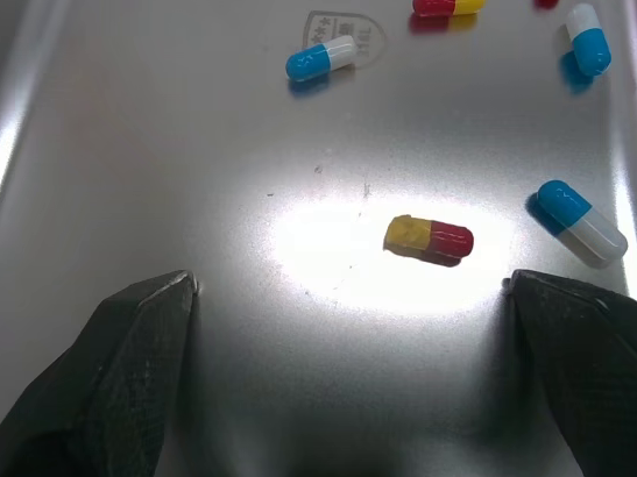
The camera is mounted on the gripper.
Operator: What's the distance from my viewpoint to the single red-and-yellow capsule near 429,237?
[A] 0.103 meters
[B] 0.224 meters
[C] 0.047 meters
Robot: [A]
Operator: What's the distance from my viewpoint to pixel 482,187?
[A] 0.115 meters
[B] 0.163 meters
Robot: [A]
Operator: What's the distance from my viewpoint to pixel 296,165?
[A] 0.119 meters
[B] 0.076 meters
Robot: [A]
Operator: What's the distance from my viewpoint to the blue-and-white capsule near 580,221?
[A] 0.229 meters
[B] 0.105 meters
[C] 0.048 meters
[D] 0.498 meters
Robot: [B]
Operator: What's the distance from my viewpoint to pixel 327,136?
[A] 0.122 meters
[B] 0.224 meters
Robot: [A]
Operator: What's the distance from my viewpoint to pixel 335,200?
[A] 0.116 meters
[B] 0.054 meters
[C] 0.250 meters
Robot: [A]
